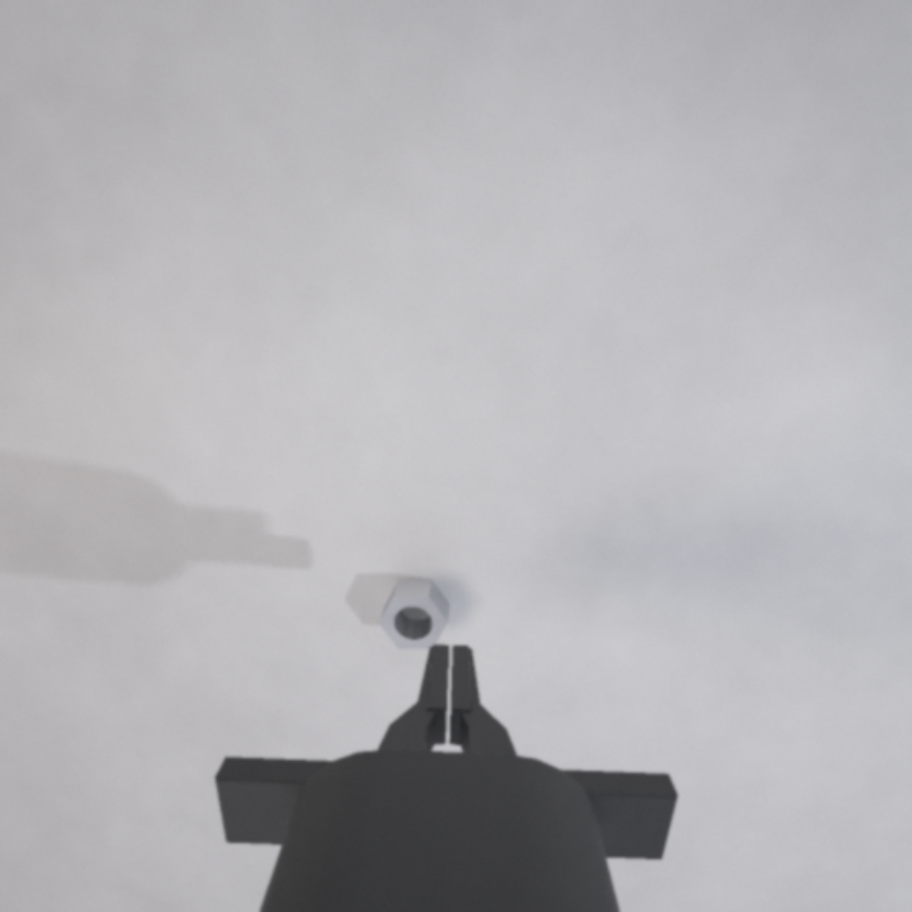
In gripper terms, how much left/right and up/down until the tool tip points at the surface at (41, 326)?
left by 16.1 centimetres and up by 10.5 centimetres

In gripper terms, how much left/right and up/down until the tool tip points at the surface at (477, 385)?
right by 1.0 centimetres and up by 8.3 centimetres

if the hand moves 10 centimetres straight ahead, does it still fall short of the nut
nope

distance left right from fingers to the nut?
left by 1.8 centimetres

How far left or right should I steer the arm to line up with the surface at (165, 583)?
left by 13.2 centimetres

